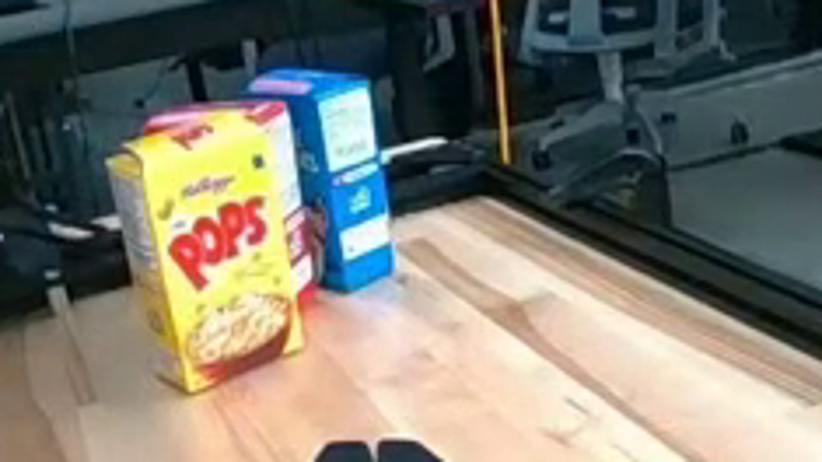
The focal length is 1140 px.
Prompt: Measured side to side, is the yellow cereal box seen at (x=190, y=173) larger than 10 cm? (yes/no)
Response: no

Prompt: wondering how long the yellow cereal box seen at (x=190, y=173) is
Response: 13.2 cm

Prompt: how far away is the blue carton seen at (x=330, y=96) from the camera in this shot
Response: 65.1 cm

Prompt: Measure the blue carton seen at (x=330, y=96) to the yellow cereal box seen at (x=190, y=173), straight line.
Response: 12.2 cm

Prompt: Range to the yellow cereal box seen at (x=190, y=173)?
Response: 57.0 cm

